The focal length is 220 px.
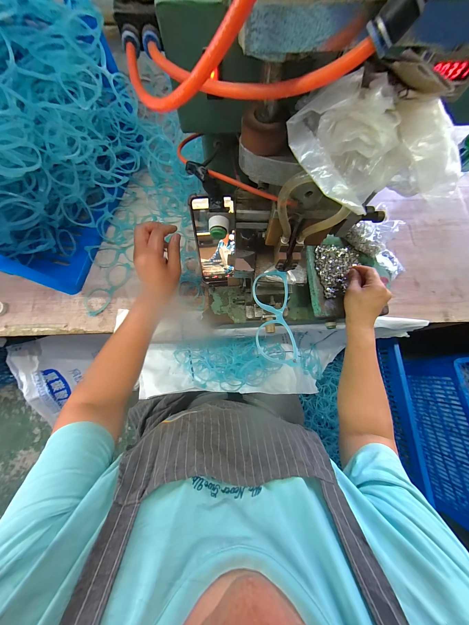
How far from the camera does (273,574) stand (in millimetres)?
165

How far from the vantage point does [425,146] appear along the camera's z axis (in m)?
0.12

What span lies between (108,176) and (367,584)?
2.215 feet

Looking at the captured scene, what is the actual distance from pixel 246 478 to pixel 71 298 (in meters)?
0.52

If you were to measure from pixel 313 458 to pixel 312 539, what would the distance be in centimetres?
7.7

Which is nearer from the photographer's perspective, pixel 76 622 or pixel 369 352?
pixel 76 622

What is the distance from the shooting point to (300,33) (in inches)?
3.73

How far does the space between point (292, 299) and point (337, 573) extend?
14.76 inches

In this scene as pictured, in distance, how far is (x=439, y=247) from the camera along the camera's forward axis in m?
0.54

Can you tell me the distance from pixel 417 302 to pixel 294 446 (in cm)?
47.2

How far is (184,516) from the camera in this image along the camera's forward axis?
191mm

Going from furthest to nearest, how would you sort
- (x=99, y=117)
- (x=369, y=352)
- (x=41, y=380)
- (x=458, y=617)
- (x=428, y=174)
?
(x=41, y=380), (x=99, y=117), (x=369, y=352), (x=458, y=617), (x=428, y=174)

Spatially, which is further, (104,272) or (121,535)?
(104,272)

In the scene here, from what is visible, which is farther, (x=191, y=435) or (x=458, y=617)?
(x=191, y=435)

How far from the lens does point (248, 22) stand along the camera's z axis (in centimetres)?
9.0

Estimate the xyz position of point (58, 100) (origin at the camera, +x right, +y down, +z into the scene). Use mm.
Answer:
(-310, -375, 380)

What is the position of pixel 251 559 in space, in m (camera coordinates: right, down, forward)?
(0.014, 0.196, 0.171)

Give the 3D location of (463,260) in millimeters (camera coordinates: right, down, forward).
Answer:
(569, -130, 536)

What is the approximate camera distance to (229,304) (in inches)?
17.74

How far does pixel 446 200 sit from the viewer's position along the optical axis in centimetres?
56.2

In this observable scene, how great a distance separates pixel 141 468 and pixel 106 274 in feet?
1.42

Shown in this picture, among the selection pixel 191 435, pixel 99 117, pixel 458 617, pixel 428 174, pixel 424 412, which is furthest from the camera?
pixel 424 412

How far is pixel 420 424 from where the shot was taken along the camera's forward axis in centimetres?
104.7
